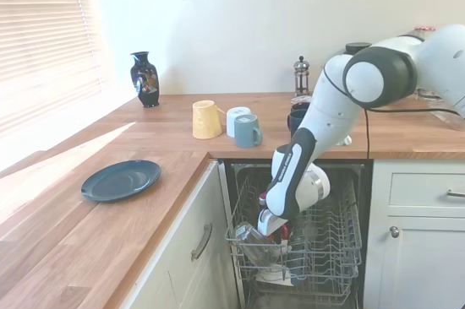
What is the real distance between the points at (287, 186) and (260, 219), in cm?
19.5
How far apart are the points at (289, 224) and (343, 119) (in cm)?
47.4
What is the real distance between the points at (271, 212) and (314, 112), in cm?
35.5
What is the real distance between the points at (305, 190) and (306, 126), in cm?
17.3
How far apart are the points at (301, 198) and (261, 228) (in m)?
0.214
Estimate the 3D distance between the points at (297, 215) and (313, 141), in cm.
19.8
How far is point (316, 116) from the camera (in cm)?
72.8
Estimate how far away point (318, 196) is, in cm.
84.5
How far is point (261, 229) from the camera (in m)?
0.950
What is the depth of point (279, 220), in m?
0.980
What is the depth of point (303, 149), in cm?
73.8
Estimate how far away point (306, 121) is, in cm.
75.1
